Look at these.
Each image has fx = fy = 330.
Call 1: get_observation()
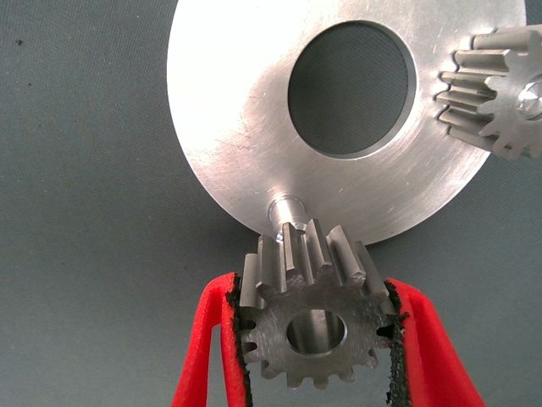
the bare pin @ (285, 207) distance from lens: 13 cm
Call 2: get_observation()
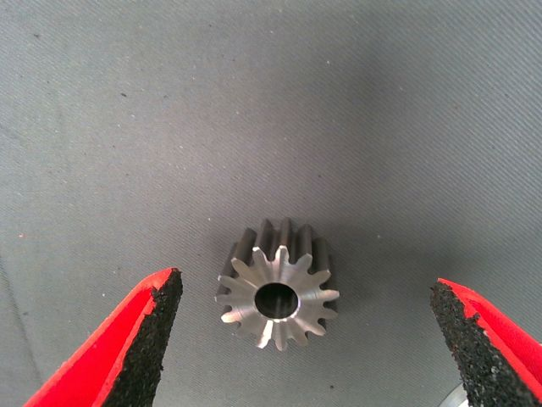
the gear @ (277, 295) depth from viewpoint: 12 cm
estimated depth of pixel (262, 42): 10 cm
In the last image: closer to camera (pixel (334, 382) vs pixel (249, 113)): pixel (249, 113)
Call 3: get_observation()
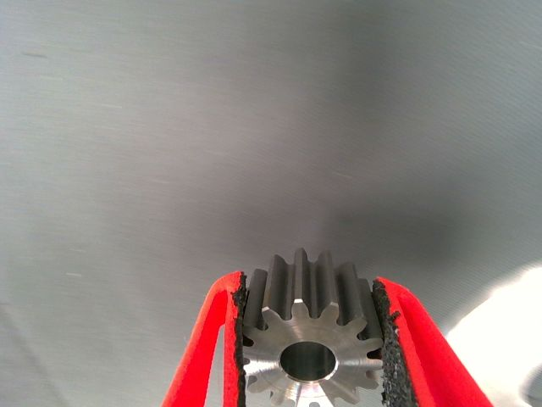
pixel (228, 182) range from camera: 11 cm
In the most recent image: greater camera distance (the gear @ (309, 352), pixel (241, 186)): pixel (241, 186)
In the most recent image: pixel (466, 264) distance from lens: 13 cm
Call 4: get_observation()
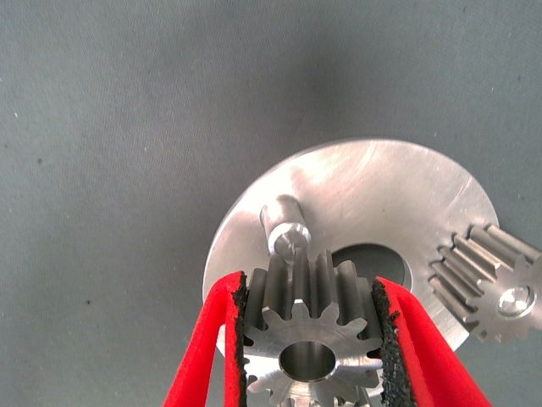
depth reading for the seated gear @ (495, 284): 12 cm
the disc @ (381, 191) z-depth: 13 cm
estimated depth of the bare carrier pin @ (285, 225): 10 cm
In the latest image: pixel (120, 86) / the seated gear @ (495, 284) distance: 15 cm
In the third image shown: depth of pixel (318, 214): 12 cm
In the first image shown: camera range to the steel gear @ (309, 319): 9 cm
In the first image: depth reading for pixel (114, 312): 16 cm
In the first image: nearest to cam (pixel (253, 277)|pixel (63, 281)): pixel (253, 277)
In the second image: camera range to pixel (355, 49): 10 cm
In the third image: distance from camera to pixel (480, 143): 10 cm
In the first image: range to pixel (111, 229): 14 cm
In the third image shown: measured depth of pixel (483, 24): 9 cm
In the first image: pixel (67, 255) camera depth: 15 cm
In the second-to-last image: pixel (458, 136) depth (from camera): 10 cm
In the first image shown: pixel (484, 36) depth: 11 cm
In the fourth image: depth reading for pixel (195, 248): 14 cm
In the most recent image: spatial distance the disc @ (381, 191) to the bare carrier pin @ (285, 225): 5 cm
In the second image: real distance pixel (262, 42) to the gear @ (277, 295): 8 cm
